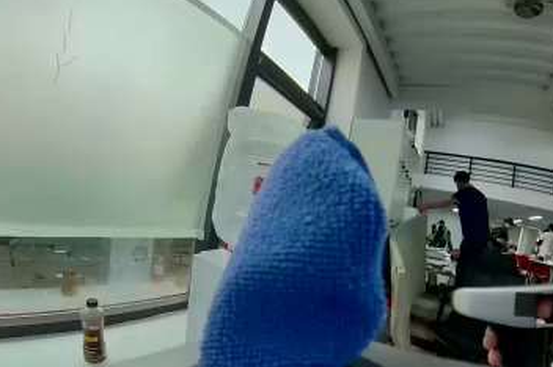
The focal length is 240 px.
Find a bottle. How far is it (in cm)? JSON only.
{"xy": [260, 134], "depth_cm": 65.4}
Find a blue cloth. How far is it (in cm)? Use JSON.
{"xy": [288, 265], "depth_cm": 5.2}
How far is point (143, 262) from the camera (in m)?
1.152
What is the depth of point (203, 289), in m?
0.728
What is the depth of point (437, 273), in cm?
271.3
